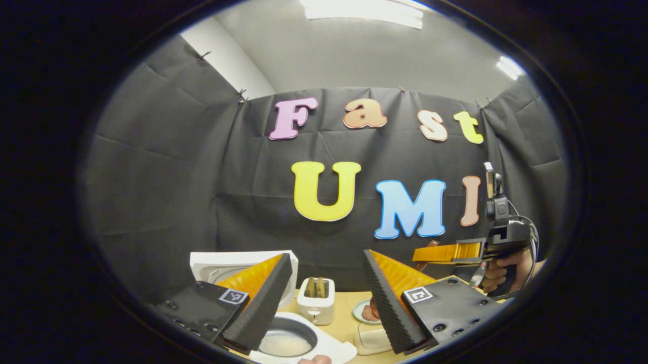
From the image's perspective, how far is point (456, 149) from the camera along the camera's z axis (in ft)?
2.110

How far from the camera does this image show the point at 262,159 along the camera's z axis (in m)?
0.878

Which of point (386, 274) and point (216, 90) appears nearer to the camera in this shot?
point (386, 274)

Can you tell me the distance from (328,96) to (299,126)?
0.325 meters

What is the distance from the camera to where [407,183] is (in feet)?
2.311

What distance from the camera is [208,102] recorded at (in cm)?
71.1

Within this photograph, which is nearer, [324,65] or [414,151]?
[414,151]

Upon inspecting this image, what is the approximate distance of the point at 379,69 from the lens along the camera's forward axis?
5.583 feet

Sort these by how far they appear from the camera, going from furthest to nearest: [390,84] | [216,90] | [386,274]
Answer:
[390,84] → [216,90] → [386,274]

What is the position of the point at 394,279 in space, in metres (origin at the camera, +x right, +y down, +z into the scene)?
(0.051, 0.079, 0.090)

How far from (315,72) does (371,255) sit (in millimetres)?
2788

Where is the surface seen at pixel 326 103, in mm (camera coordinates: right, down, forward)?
(13, -579, 916)

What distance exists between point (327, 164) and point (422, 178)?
49.2 centimetres

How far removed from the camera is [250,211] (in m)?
0.800

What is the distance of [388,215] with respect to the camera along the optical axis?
69.0 cm

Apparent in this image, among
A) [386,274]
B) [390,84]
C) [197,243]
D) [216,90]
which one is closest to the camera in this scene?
[386,274]

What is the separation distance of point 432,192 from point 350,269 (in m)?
0.582

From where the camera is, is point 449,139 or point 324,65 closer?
point 449,139

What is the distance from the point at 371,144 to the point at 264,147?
24.27 inches

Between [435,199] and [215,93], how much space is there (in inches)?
59.60

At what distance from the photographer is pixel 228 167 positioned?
88.6 centimetres

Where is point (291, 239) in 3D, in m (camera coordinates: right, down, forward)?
(-0.162, 0.315, 0.743)

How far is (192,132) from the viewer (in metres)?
0.638
